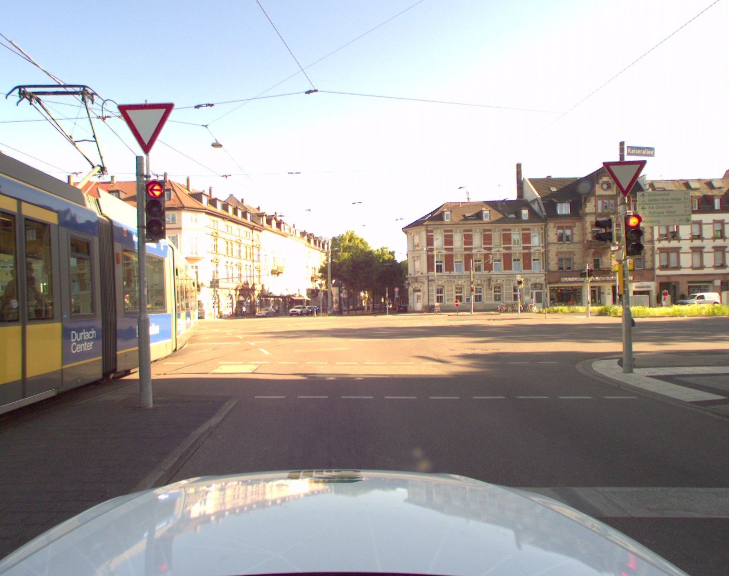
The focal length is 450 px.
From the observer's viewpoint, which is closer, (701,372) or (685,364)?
(701,372)

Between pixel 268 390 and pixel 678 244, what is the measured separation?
6840 centimetres

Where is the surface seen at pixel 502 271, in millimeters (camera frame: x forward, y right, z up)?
(59879, 17296, 2070)

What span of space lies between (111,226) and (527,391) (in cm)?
760

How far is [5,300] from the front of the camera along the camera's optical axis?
199 inches

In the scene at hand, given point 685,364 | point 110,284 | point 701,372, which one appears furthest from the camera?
point 685,364

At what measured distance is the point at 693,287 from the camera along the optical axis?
6178cm

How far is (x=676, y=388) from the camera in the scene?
7.88m

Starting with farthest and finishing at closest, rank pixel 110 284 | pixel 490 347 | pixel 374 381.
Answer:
pixel 490 347 → pixel 374 381 → pixel 110 284

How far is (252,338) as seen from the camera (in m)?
17.6

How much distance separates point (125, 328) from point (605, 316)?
30.2 metres

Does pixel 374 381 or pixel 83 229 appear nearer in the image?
pixel 83 229

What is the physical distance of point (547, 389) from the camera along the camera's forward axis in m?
7.88

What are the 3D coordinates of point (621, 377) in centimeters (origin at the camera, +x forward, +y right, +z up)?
(913, 486, -170)

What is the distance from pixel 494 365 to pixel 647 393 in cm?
327

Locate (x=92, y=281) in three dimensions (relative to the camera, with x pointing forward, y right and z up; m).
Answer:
(6.60, -4.28, 0.09)

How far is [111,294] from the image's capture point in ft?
23.3

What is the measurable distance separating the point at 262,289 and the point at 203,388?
6903cm

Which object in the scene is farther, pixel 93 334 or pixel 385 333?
pixel 385 333

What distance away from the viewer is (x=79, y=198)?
22.3ft

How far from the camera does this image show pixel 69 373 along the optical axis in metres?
5.82

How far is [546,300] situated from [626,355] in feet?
167

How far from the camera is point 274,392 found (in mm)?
7336
